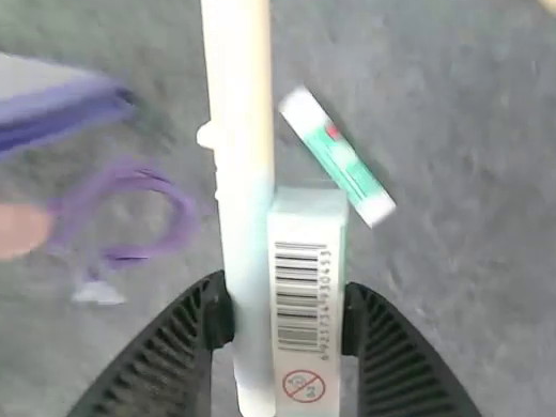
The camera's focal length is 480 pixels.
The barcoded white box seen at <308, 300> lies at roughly 12 centimeters from the camera.
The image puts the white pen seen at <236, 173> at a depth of 11 centimeters.
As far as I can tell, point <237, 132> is 11 centimeters from the camera.
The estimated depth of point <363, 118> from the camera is 28 centimeters.
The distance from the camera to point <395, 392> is 9 centimeters.
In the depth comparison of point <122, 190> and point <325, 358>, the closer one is point <325, 358>.
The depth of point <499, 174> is 28 centimeters.
